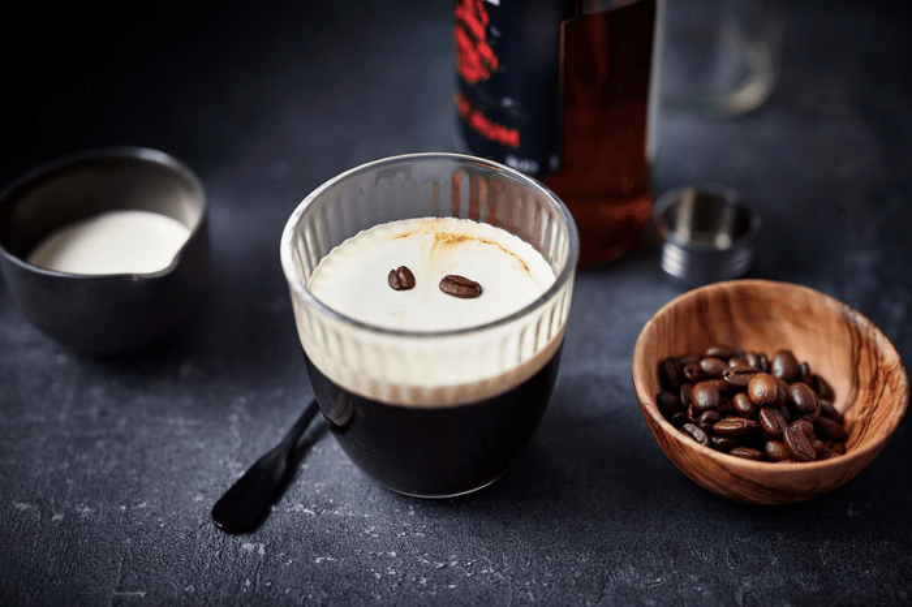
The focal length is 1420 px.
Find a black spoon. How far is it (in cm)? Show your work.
Pixel: (259, 481)
Endpoints: (223, 529), (317, 407)
Size in the image = √((317 − 223)² + (529 − 407)²) = 154 px
Physical size ≈ 4.6 cm
Depth = focal length × physical size ÷ size in the image = 1420 × 4.6 ÷ 154 = 42.4 cm
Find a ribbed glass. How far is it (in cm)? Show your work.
Pixel: (441, 349)
Endpoints: (287, 279), (571, 279)
Size in the image = 571 − 287 = 284 px
Physical size ≈ 7.7 cm
Depth = focal length × physical size ÷ size in the image = 1420 × 7.7 ÷ 284 = 38.5 cm
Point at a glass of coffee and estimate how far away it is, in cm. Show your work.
Pixel: (430, 315)
Endpoints: (425, 154), (438, 495)
Size in the image = √((438 − 425)² + (495 − 154)²) = 341 px
Physical size ≈ 9.5 cm
Depth = focal length × physical size ÷ size in the image = 1420 × 9.5 ÷ 341 = 39.6 cm
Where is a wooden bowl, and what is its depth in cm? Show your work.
Pixel: (770, 332)
Endpoints: (637, 345), (903, 410)
Size in the image = √((903 − 637)² + (410 − 345)²) = 274 px
Physical size ≈ 8.3 cm
Depth = focal length × physical size ÷ size in the image = 1420 × 8.3 ÷ 274 = 43.0 cm
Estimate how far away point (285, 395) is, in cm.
45.6
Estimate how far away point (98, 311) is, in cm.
43.6
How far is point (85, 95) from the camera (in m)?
0.560
